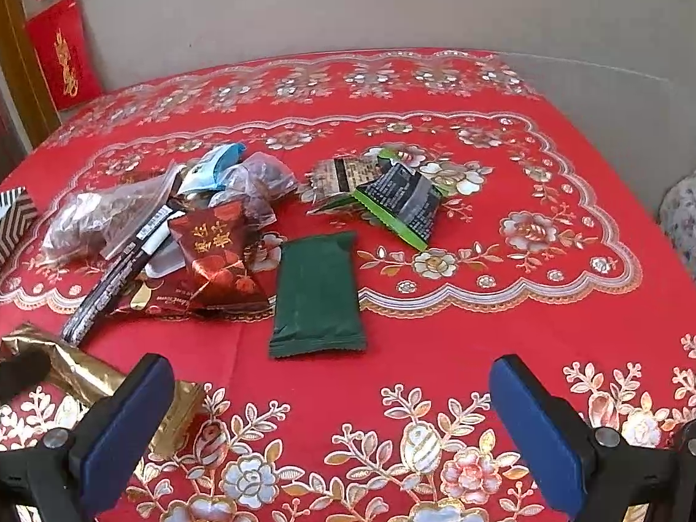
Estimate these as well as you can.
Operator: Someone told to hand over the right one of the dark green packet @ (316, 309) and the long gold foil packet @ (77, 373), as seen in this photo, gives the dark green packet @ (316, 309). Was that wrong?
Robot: no
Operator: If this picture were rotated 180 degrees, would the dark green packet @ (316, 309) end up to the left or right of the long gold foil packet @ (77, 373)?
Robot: left
